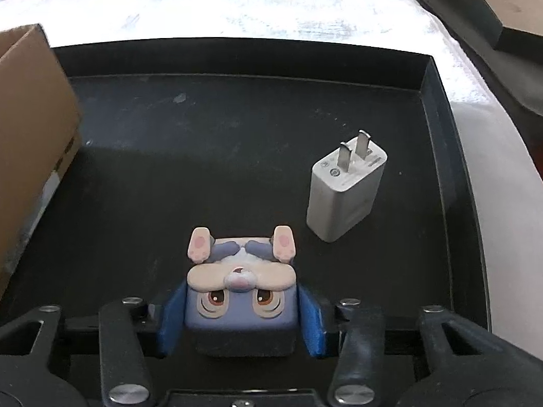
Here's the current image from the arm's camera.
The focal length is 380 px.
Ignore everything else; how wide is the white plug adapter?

0.049 meters

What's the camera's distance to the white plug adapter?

0.163 meters

